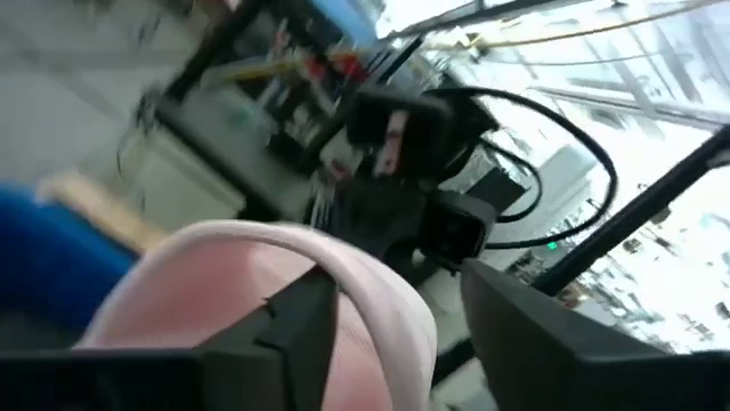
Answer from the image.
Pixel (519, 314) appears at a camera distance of 7.3 cm.
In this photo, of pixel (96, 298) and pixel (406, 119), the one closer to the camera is pixel (406, 119).
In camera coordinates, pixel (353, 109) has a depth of 24.2 cm.
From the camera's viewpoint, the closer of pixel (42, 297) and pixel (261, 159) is pixel (42, 297).
